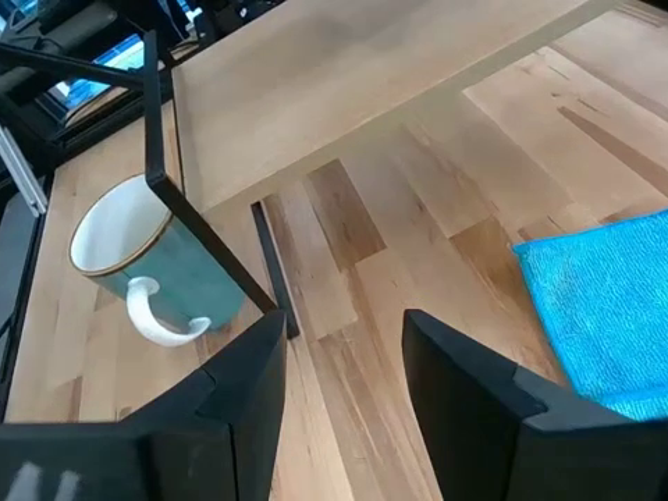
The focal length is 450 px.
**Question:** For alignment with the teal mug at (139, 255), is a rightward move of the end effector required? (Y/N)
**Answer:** N

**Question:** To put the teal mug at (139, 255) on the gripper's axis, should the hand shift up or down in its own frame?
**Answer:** The gripper should go down.

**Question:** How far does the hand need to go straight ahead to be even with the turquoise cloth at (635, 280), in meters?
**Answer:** Around 0.152 meters forward.

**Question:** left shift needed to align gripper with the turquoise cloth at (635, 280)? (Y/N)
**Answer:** N

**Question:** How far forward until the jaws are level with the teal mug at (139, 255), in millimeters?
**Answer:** I'd say 185 millimeters.

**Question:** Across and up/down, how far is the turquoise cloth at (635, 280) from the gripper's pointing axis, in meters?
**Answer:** It's 0.187 meters right and 0.055 meters down.

